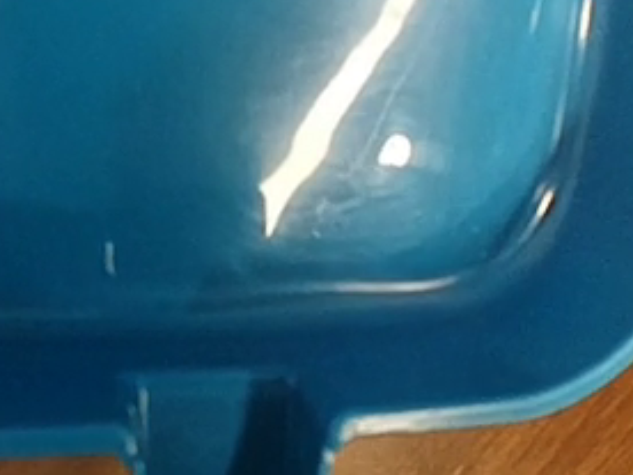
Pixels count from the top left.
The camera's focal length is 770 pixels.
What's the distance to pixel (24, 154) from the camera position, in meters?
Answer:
0.081
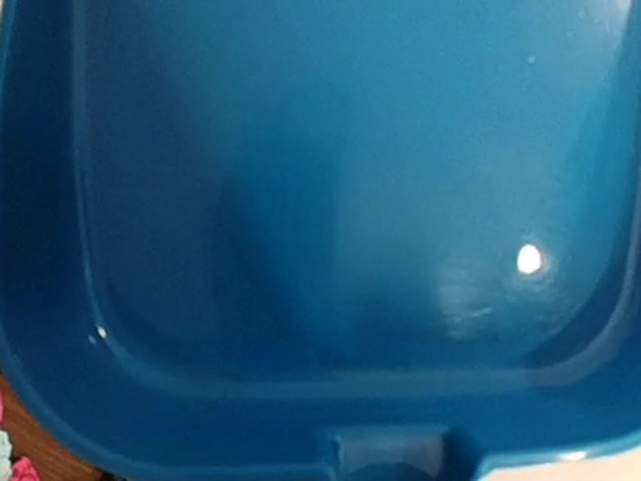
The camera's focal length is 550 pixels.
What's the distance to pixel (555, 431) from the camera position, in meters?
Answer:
0.072
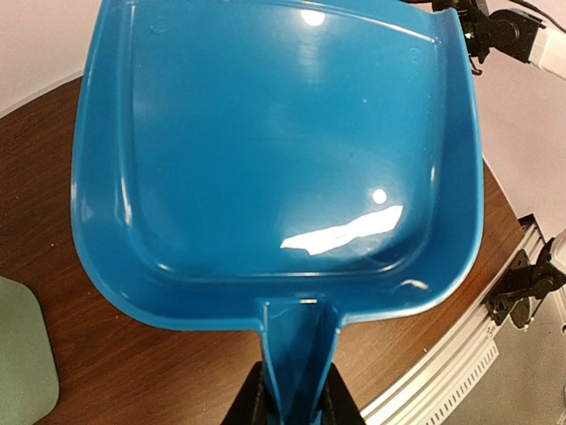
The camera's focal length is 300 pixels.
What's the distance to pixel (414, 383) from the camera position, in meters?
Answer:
0.387
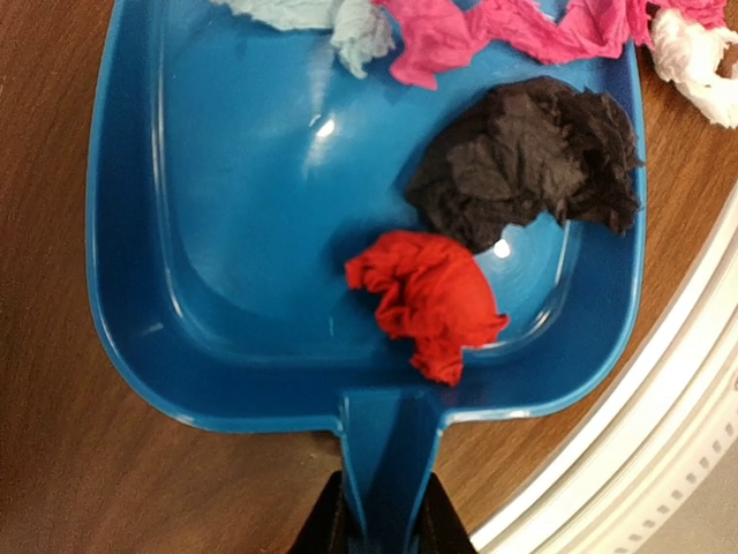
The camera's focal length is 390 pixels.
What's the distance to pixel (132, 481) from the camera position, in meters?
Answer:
0.104
